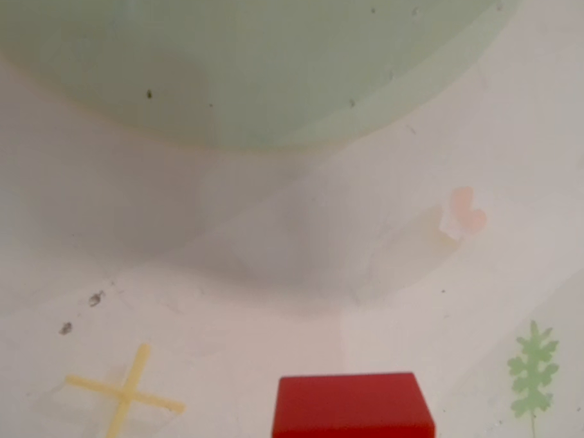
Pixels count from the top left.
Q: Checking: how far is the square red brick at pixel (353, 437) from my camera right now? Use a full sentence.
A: The z-distance from the camera to the square red brick at pixel (353, 437) is 75mm.
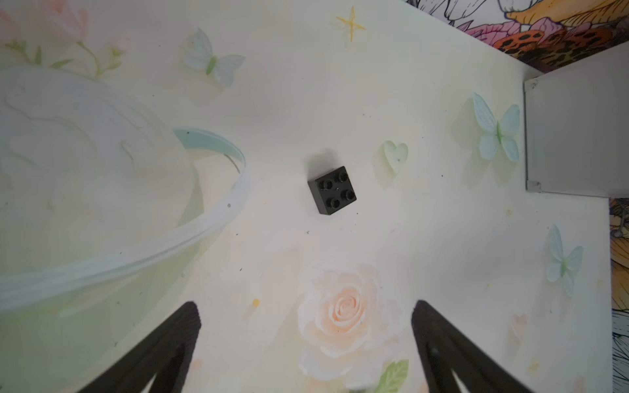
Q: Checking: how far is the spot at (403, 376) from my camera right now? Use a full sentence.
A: The z-distance from the camera to the spot at (403, 376) is 238mm.
